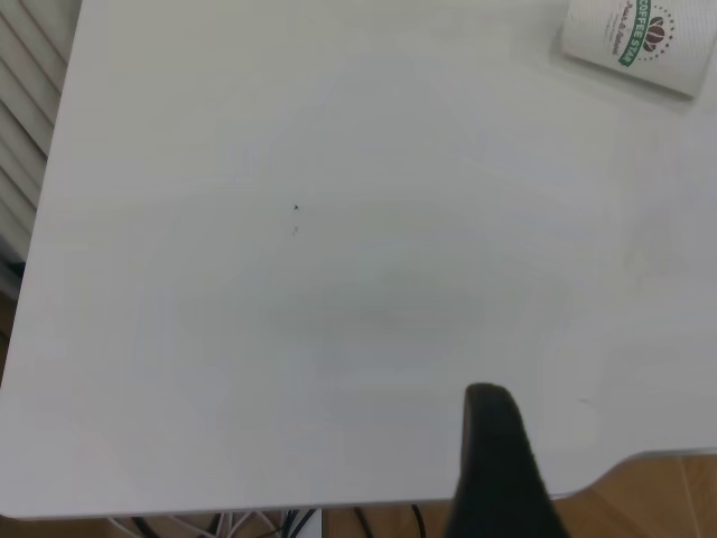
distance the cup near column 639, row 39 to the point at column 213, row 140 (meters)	0.358
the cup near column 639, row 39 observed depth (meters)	0.548
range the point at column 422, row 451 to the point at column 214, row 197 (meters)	0.267
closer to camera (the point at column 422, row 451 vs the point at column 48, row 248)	point at column 422, row 451
